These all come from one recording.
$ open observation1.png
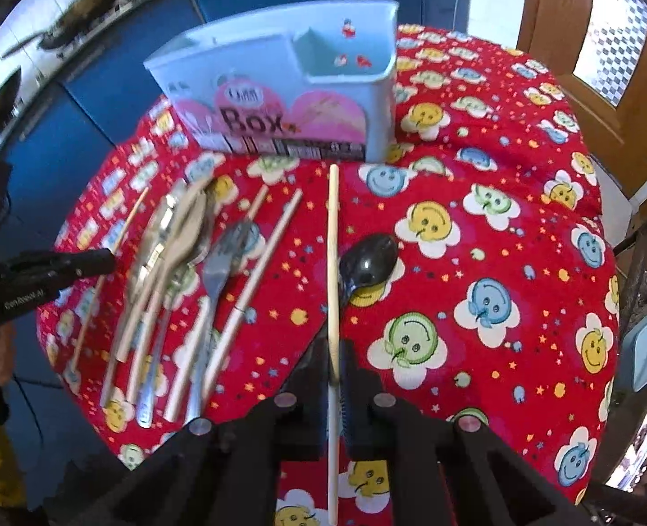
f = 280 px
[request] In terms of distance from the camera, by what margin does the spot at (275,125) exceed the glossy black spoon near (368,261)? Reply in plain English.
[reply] Behind the glossy black spoon near (368,261), at a greater camera distance, sits the spot at (275,125), by 3.4 centimeters.
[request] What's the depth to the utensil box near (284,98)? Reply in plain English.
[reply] The camera sees the utensil box near (284,98) at a depth of 15.6 centimeters.
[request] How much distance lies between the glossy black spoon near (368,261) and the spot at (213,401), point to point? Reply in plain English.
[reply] Taking depth into account, the glossy black spoon near (368,261) and the spot at (213,401) are 12.4 centimeters apart.
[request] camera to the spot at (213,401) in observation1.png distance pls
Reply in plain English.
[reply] The spot at (213,401) in observation1.png lies at roughly 14.2 centimeters from the camera.
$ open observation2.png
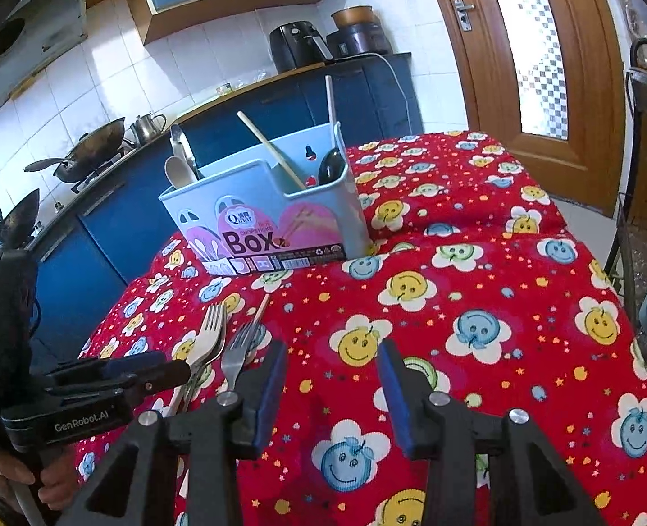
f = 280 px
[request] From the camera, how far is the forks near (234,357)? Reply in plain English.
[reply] Relative to the camera, the forks near (234,357) sit at a depth of 18.1 centimeters.
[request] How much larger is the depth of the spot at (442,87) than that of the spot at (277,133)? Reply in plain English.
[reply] The depth of the spot at (442,87) exceeds that of the spot at (277,133) by 28.4 centimeters.
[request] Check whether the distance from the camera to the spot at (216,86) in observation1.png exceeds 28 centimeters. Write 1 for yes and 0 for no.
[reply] 0
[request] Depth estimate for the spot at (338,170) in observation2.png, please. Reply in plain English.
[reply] The spot at (338,170) in observation2.png is at a depth of 22.1 centimeters.
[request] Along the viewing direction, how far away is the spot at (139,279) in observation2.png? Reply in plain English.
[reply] Judging by eye, the spot at (139,279) in observation2.png is 38.4 centimeters from the camera.
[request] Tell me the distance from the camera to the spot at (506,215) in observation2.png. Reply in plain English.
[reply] The estimated depth of the spot at (506,215) in observation2.png from the camera is 22.2 centimeters.
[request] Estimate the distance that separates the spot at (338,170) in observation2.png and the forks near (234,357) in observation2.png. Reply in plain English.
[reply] The spot at (338,170) in observation2.png and the forks near (234,357) in observation2.png are 16.7 centimeters apart.
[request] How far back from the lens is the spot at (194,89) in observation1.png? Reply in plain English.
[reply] The distance between the camera and the spot at (194,89) in observation1.png comes out to 16.3 centimeters.
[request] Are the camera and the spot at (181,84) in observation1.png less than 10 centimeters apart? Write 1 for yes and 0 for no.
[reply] 0
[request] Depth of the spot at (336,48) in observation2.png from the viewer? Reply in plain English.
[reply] Measured from the camera, the spot at (336,48) in observation2.png is 113.7 centimeters away.
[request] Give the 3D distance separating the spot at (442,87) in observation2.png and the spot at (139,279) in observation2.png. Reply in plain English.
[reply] The direct distance between the spot at (442,87) in observation2.png and the spot at (139,279) in observation2.png works out to 156.3 centimeters.
